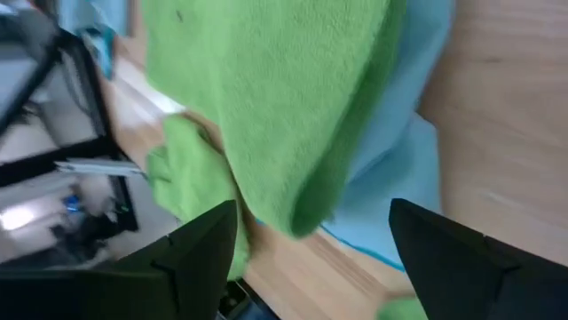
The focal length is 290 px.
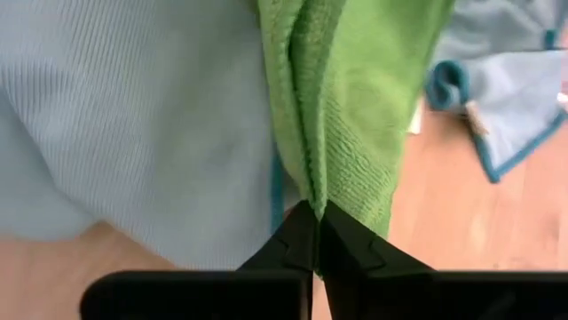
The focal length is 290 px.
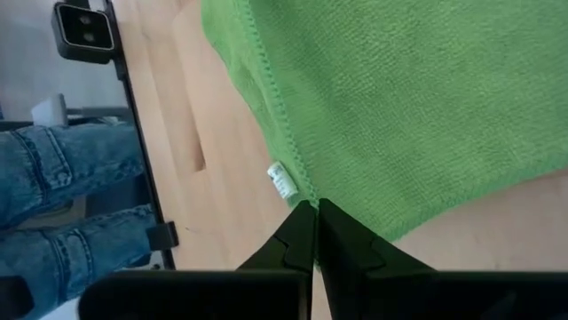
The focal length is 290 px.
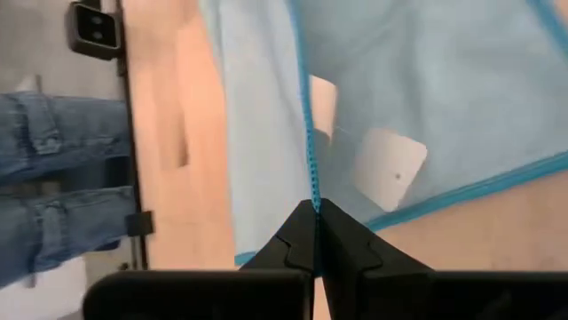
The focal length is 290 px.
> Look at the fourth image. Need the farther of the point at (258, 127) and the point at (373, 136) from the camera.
The point at (258, 127).
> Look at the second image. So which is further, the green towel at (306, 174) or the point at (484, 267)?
The point at (484, 267).
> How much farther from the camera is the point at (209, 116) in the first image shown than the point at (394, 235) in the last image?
12.1 centimeters.
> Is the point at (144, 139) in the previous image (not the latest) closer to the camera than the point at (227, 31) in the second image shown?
Nope.
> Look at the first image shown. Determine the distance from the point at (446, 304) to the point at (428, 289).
0.8 centimeters.
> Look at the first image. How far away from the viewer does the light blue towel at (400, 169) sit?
13.8 centimeters.
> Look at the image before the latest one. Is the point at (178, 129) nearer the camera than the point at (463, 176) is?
Nope.
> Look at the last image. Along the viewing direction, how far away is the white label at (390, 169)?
16.6 centimeters.
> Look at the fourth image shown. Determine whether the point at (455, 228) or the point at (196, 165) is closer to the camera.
The point at (455, 228).
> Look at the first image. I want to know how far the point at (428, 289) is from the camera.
8.3 centimeters.
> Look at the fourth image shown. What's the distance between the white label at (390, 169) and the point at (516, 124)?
6.2 centimeters.
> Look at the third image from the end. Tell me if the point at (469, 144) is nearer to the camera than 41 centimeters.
Yep.
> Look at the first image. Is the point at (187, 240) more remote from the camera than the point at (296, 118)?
Nope.
